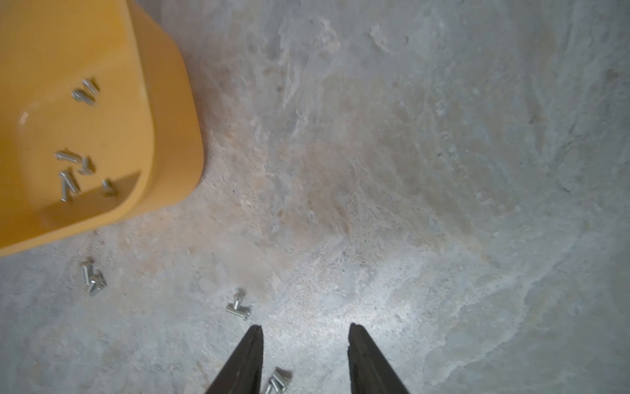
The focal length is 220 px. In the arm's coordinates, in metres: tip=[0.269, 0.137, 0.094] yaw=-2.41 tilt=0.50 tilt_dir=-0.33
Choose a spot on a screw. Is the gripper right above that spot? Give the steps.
Screw: at (62, 155)
Spot straight below the gripper: (334, 272)
Offset right in the image: about -0.286 m
Offset up in the image: about 0.097 m
Image right, in the arm's axes = (cos(yaw), sin(yaw)) = (cos(-2.41), sin(-2.41)) = (-0.744, -0.668)
Image up, in the arm's axes = (-sin(yaw), cos(yaw)) = (0.668, -0.744)
Move = offset right * image right + offset up * image up = -0.286 * (-0.744, -0.668) + 0.097 * (0.668, -0.744) = (0.278, 0.119) m
Goal = tip + move = (0.269, 0.137) + (0.278, 0.119) = (0.547, 0.256) m
Distance to move = sqrt(0.278^2 + 0.119^2) = 0.302 m
Lined up (within 0.02 m)? 0.302 >= 0.02, so no
